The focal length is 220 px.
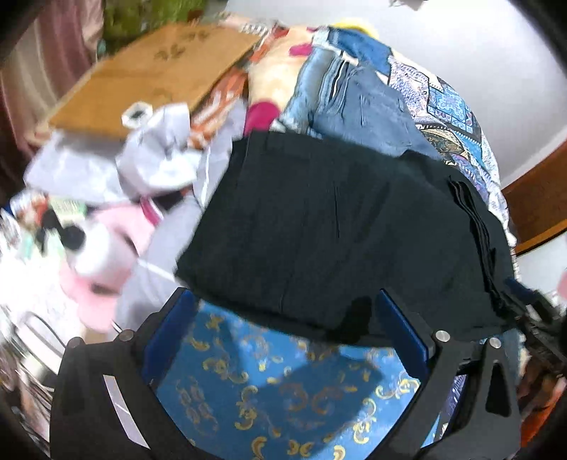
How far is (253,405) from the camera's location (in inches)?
3.89

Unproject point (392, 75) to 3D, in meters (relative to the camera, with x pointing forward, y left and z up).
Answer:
(0.475, -0.325, 0.461)

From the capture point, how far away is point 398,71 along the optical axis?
19.10 inches

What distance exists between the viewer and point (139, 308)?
157 millimetres

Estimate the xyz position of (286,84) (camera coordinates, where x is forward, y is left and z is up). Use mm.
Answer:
(323, -3, 254)

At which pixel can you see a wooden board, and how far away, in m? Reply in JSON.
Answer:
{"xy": [149, 73], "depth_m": 0.289}

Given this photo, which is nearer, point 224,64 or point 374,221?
point 374,221

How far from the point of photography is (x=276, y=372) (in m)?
0.119

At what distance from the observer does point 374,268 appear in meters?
0.156

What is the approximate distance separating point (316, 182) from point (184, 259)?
133 millimetres

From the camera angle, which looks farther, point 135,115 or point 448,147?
point 448,147

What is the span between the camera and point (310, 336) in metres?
0.137

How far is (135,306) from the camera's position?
0.157 metres

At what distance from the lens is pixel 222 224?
17.1 centimetres

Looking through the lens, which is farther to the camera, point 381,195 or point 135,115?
point 135,115

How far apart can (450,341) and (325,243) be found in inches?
4.67

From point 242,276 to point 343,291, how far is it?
72 mm

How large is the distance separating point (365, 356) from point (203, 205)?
0.653ft
